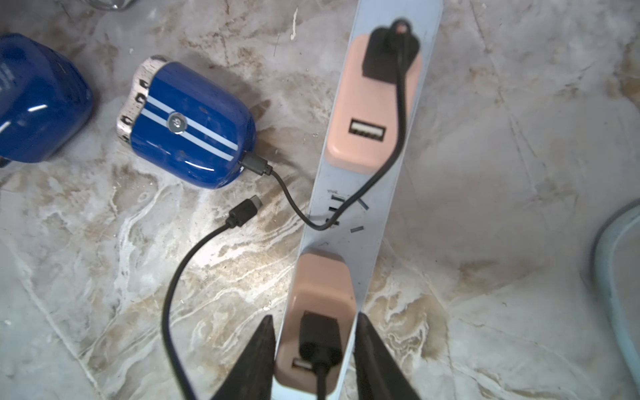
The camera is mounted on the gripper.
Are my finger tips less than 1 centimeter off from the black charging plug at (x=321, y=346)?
No.
